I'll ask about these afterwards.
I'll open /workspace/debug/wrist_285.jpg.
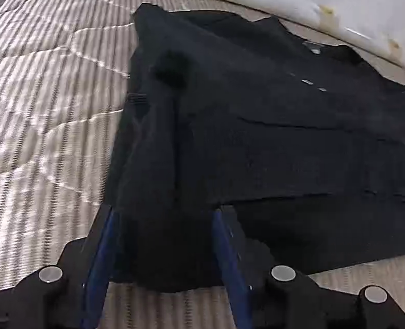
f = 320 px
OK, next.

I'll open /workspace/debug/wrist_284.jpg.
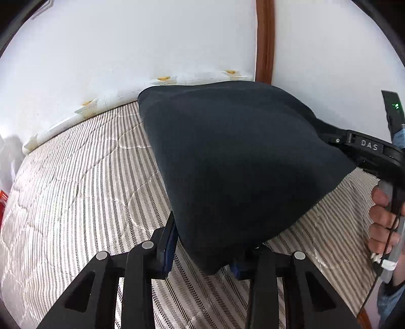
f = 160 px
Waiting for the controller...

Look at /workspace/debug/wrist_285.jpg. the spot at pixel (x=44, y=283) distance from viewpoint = 7.0 cm
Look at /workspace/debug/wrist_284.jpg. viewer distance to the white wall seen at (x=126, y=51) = 32.0 cm
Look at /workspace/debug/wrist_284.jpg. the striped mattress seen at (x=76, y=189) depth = 17.7 cm
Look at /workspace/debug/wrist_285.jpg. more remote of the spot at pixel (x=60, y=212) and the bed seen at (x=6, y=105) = the bed seen at (x=6, y=105)
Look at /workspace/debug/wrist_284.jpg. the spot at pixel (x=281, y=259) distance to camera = 6.7 cm
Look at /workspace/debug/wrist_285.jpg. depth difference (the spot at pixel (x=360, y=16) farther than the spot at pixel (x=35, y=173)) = 42.8 cm
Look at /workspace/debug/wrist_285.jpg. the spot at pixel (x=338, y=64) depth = 45.2 cm
